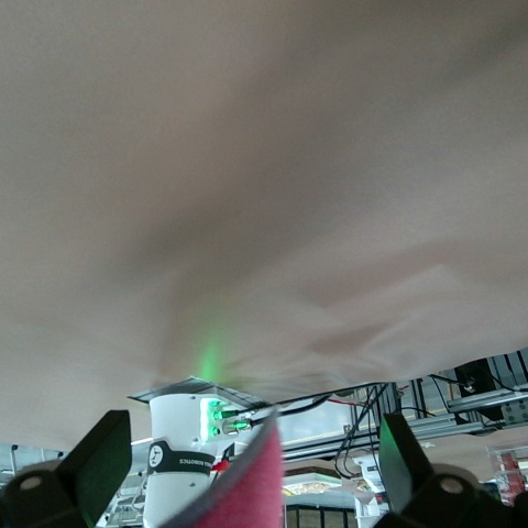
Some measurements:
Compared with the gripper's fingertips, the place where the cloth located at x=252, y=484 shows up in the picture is lower.
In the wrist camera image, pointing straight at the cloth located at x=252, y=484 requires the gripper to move down.
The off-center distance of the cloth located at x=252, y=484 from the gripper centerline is 0.5 centimetres to the left.
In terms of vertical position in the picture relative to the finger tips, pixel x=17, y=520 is further down.
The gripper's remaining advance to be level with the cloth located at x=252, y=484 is 2.9 centimetres.
